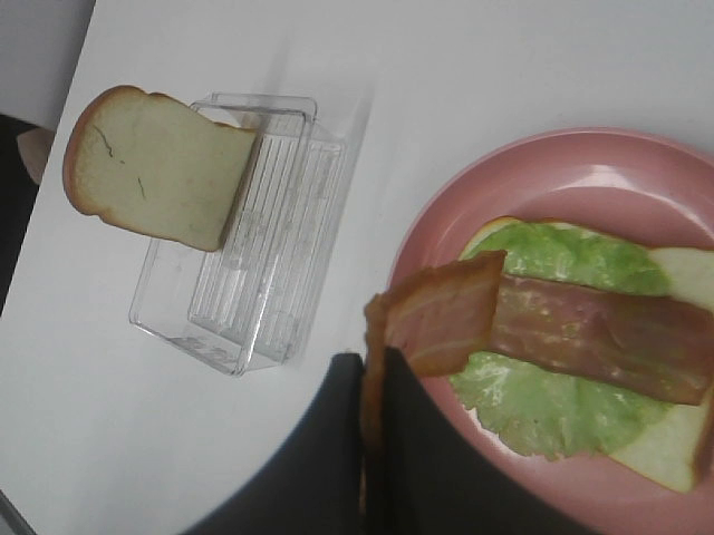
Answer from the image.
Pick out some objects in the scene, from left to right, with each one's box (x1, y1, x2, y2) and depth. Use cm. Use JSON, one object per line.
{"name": "bread slice", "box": [62, 86, 255, 251], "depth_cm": 39.0}
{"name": "pink plate", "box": [392, 128, 714, 535], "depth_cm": 28.7}
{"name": "green lettuce leaf", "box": [451, 221, 673, 459], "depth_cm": 27.1}
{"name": "bread slice", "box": [461, 216, 714, 493], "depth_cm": 24.0}

